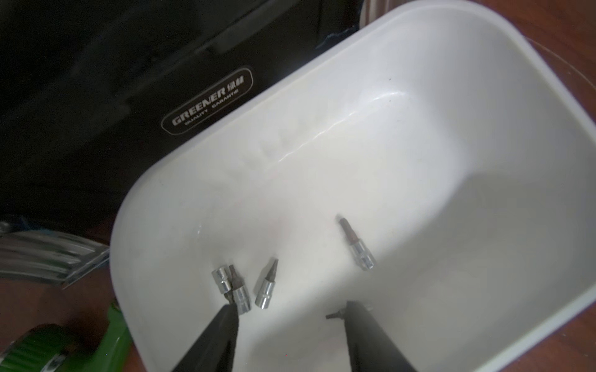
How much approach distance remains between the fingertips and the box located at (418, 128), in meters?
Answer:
approx. 0.110 m
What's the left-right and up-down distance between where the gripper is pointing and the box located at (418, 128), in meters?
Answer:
right: 0.101 m, then up: 0.054 m
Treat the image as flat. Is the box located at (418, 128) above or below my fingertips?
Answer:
above
